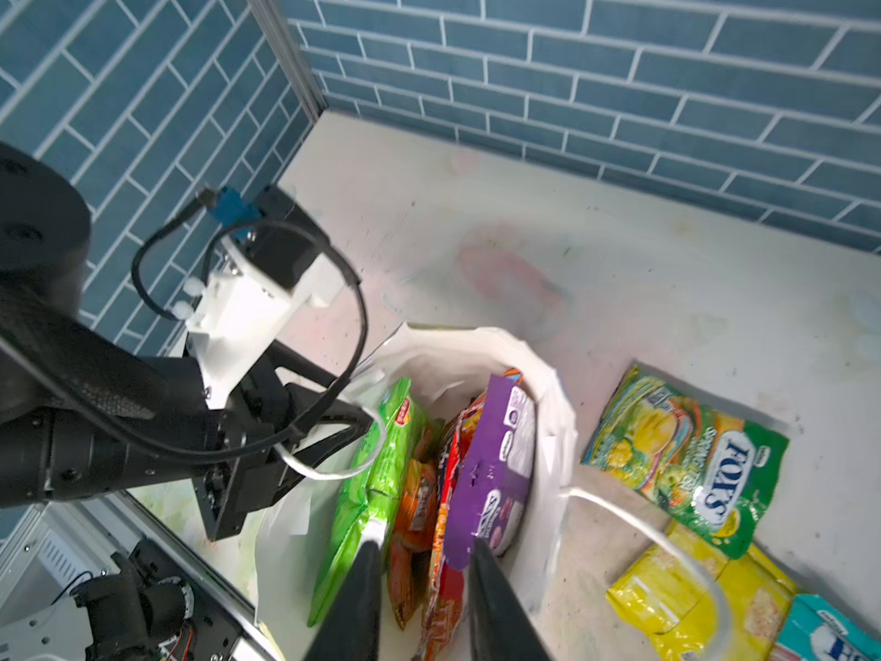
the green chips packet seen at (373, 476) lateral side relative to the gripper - Left.
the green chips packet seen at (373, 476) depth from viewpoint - 30 centimeters.
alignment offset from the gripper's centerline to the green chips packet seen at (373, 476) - Left: 3 centimeters; down: 13 centimeters.
